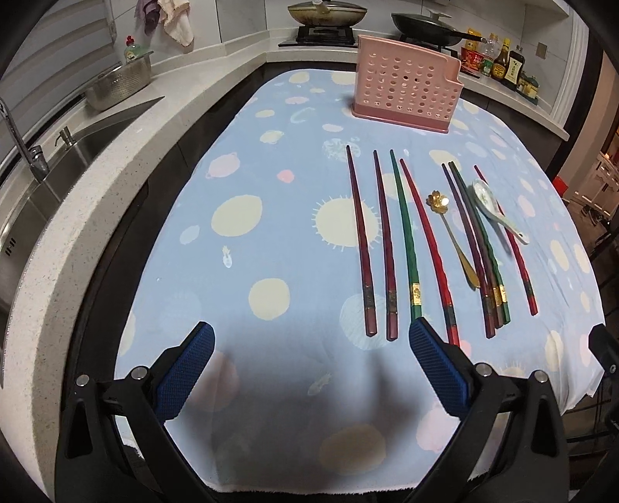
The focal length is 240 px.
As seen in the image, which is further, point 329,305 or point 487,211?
point 487,211

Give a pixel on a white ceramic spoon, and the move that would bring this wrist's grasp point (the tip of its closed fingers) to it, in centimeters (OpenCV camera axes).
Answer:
(491, 207), offset (23.4, -9.0, 10.5)

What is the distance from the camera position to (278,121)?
33.1cm

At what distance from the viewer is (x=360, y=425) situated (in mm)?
128

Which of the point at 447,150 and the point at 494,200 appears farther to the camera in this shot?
the point at 447,150

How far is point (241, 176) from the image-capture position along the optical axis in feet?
0.847

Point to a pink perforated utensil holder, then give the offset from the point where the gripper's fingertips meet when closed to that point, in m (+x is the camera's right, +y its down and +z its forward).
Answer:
(406, 85), offset (0.154, -0.295, 0.155)

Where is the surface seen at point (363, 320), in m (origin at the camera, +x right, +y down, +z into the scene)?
(0.041, 0.052, 0.172)

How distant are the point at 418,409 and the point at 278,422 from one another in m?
0.100

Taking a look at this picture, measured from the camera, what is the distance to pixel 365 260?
199 millimetres

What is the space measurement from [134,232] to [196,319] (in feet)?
0.501

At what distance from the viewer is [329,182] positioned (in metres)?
0.253

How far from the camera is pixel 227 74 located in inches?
15.02

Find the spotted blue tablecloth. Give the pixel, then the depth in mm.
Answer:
(248,240), 210 mm

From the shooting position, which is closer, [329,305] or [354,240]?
[329,305]

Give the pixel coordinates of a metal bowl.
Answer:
[120,83]

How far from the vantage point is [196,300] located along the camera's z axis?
0.179 meters

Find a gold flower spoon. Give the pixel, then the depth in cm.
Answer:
[451,232], 21.9 cm

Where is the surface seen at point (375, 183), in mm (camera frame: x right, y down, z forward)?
(75, -76, 255)

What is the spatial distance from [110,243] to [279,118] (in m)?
0.304

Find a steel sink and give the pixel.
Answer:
(64, 169)

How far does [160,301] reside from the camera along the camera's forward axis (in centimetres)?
17.7

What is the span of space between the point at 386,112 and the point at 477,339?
0.356 meters
